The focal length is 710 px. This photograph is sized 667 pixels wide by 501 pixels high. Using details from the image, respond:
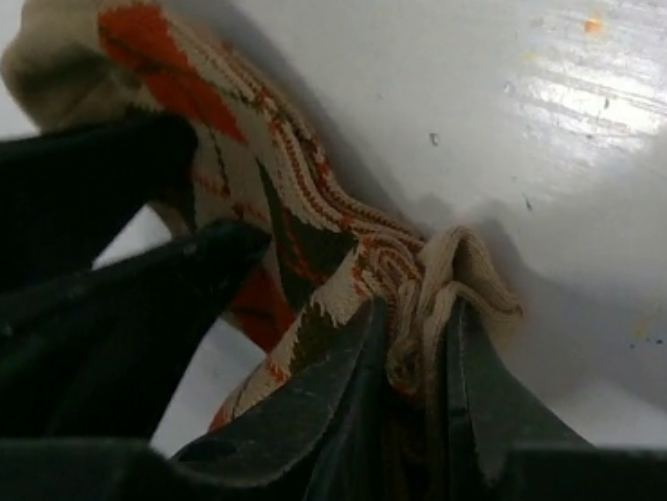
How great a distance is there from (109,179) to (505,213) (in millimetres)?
109

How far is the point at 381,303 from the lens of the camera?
14.2cm

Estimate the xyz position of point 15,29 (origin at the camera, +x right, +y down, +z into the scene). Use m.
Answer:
(-0.109, -0.077, 0.262)

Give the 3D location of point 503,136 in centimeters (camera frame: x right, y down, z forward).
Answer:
(3.3, -2.3, 13.6)

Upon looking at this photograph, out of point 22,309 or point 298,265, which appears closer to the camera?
point 22,309

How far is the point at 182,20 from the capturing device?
0.173 meters

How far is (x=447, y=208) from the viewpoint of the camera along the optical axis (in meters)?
0.153

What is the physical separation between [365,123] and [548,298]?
0.186 ft

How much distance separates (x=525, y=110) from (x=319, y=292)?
0.198 feet

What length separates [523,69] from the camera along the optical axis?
127 mm

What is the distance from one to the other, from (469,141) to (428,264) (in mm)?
27

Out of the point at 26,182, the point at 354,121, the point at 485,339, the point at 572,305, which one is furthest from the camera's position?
the point at 26,182

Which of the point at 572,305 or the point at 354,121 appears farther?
the point at 354,121

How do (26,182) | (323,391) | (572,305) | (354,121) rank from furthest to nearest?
1. (26,182)
2. (354,121)
3. (572,305)
4. (323,391)

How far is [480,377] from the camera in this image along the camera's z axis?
9.9 centimetres

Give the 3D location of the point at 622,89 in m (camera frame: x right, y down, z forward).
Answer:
(0.049, -0.028, 0.115)

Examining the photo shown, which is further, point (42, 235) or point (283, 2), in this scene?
point (42, 235)

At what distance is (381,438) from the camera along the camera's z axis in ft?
0.428

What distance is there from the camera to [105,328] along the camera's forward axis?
0.520 ft

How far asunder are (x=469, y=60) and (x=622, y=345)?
6.4 cm

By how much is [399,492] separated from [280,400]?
5.0cm

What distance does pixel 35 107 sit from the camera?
20.4 cm

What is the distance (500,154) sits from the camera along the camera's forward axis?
0.453 ft
